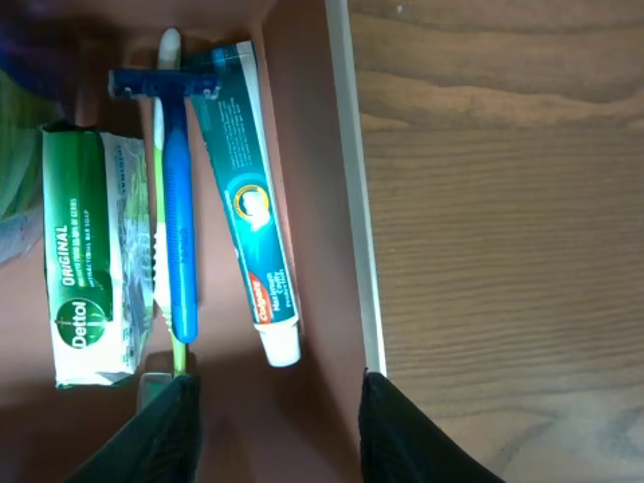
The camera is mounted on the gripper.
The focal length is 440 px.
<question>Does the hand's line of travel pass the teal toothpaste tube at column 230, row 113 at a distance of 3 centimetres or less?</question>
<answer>no</answer>
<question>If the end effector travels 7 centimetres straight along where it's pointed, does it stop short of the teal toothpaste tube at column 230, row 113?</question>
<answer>yes</answer>
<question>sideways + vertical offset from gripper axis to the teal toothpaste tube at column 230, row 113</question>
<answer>left by 1.7 centimetres, then up by 3.9 centimetres</answer>
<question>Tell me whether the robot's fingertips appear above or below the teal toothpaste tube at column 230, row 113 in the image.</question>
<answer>below</answer>
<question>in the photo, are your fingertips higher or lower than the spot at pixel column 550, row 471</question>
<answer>higher</answer>
